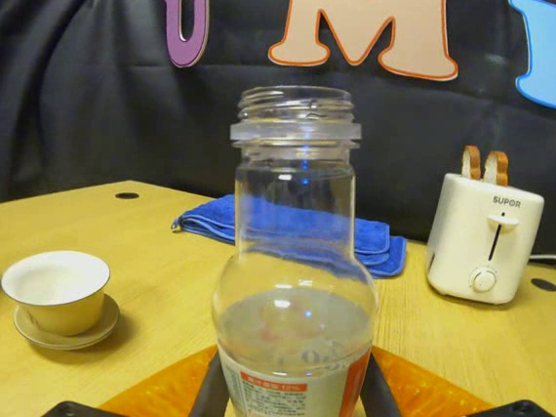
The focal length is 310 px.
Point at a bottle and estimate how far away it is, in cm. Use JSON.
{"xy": [294, 302], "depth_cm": 8.7}
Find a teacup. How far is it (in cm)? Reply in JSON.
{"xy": [68, 280], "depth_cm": 20.7}
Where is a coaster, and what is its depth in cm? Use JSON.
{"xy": [47, 336], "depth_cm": 16.4}
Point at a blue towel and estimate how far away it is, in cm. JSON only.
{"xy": [207, 219], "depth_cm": 48.5}
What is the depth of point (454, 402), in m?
0.08
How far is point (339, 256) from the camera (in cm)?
9.4
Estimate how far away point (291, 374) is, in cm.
8.2
